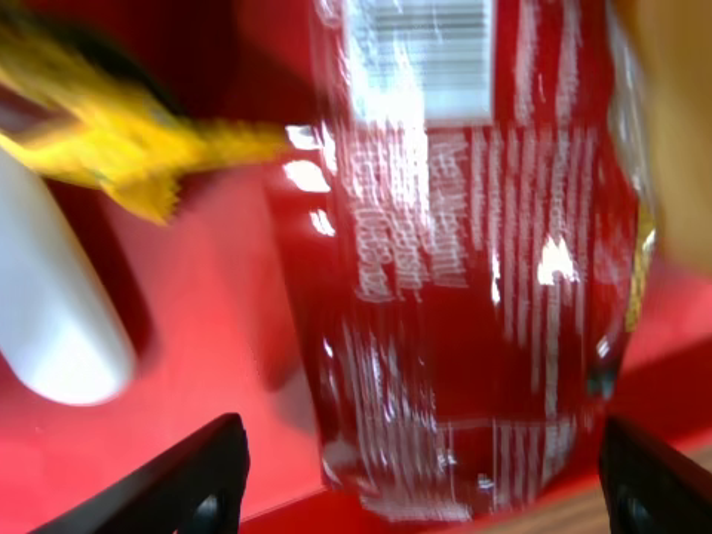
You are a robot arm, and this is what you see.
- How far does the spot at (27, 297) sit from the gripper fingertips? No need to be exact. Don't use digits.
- eight centimetres
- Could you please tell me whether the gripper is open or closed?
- The gripper is open, with its two dark fingers apart.
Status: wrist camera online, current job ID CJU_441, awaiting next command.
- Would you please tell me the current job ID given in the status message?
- The current job ID is CJU_441.
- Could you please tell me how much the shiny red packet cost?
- Sorry, I can't tell from a photo.
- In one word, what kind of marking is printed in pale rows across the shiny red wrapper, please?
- Text
